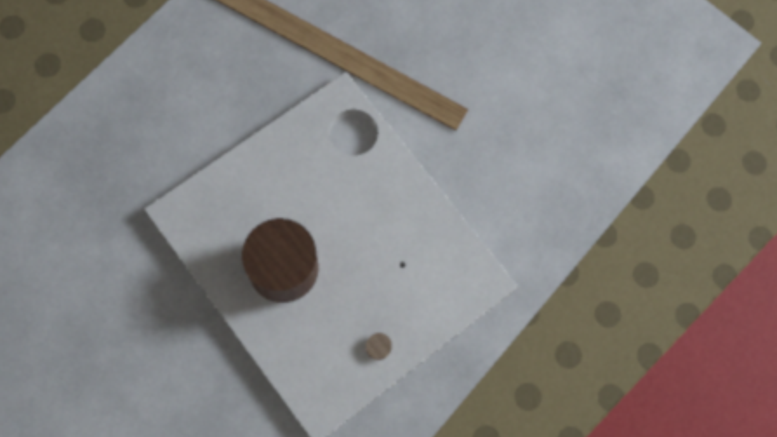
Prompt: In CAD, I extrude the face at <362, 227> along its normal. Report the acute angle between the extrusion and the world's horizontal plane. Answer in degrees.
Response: ~90°

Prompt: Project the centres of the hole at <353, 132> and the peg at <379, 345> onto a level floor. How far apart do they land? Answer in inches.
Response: ~6 inches

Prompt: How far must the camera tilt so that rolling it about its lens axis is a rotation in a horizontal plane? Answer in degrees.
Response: ~15°

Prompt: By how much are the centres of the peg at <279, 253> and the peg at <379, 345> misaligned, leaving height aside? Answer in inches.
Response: ~3 inches

